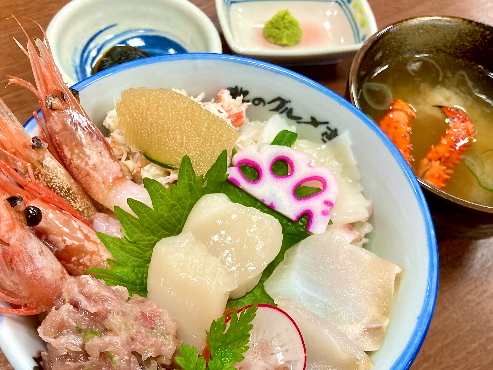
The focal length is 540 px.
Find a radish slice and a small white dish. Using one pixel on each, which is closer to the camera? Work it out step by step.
Radish slice: at (270, 359), depth ≈ 17.2 cm
Small white dish: at (127, 27), depth ≈ 31.4 cm
Depths: 17.2 < 31.4
Closer: radish slice
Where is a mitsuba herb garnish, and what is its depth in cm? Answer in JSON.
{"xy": [220, 356], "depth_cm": 16.6}
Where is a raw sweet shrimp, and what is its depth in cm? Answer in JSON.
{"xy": [78, 134], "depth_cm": 20.7}
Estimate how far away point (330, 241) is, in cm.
20.2
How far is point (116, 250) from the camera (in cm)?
19.1
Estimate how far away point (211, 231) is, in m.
0.189
